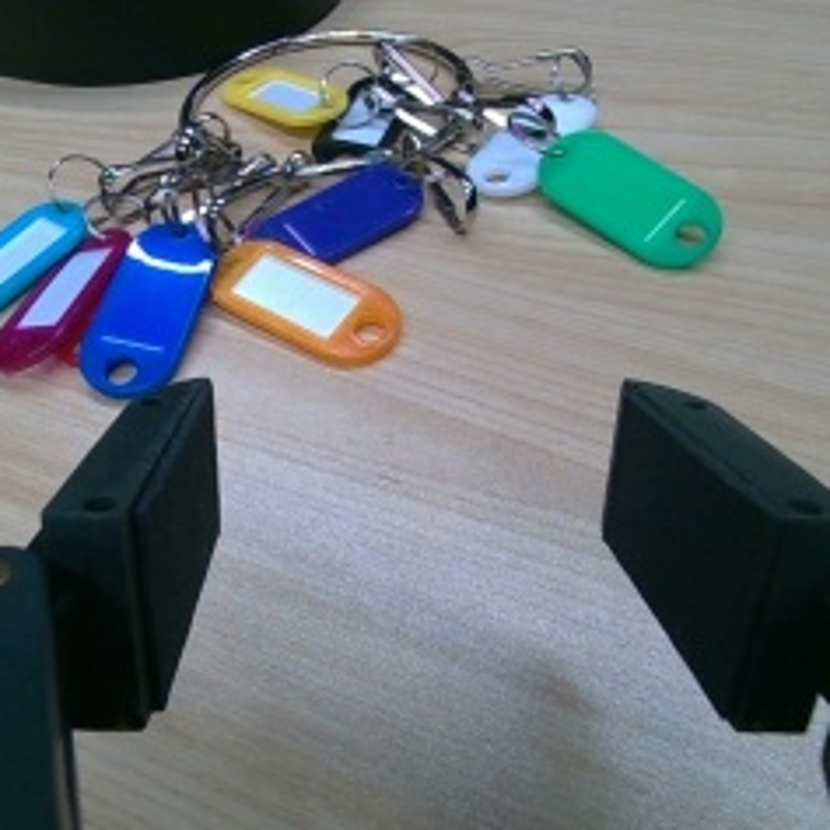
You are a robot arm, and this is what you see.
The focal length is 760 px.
Could you tell me how long the key tags is in the real world? [cm] Digits only. -> 3.7
Quick one: depth of the key tags? [cm] Digits only. -> 18.7
